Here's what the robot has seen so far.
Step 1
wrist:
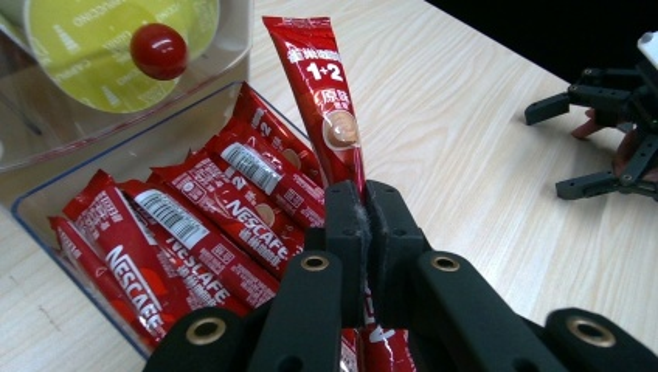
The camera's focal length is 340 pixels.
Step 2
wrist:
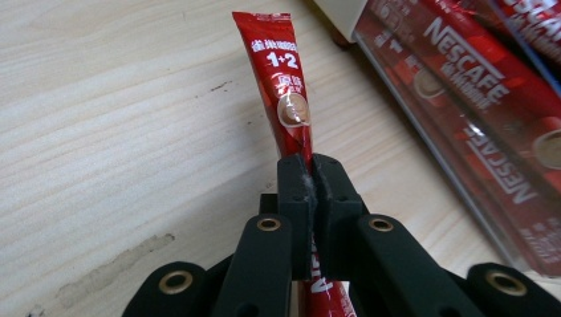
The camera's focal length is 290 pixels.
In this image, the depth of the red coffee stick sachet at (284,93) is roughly 104 mm.
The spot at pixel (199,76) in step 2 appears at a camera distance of 152 mm.
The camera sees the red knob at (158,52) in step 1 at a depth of 106 mm.
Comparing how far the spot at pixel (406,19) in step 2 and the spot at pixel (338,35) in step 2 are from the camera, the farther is the spot at pixel (338,35) in step 2.
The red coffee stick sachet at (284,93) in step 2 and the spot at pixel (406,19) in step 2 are 66 mm apart.
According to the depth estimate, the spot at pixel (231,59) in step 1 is 161 mm from the camera.
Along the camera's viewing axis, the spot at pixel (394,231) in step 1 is 79 mm out.
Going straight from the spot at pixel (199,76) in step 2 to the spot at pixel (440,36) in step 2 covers 113 mm.
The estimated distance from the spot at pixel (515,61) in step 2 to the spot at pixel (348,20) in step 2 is 76 mm.
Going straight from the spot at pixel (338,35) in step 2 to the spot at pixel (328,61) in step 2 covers 18 mm.
